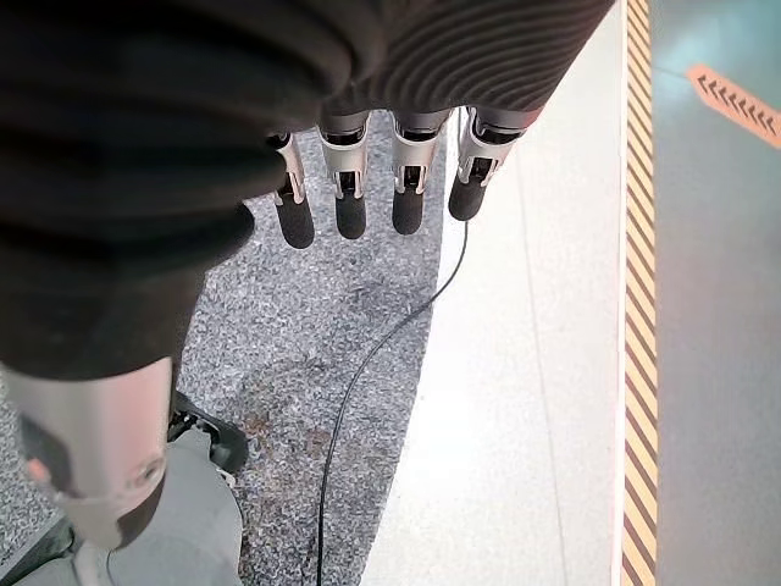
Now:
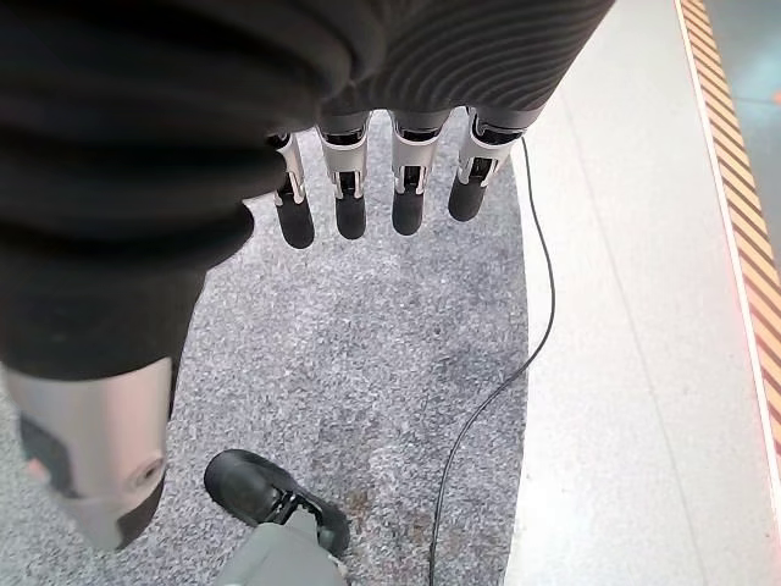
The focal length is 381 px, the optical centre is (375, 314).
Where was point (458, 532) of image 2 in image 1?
[354, 446]
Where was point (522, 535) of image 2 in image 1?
[411, 447]
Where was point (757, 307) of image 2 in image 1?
[632, 261]
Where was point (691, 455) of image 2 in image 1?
[558, 383]
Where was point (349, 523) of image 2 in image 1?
[248, 441]
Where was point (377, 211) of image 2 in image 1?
hidden
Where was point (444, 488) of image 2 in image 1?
[345, 408]
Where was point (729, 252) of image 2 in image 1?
[619, 210]
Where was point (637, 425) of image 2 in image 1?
[519, 356]
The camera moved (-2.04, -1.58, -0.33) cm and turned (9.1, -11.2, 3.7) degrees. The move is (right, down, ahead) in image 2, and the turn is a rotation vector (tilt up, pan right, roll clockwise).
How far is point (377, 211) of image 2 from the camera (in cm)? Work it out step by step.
In image 1: hidden, so can't triangulate
Depth ≈ 70.0 cm
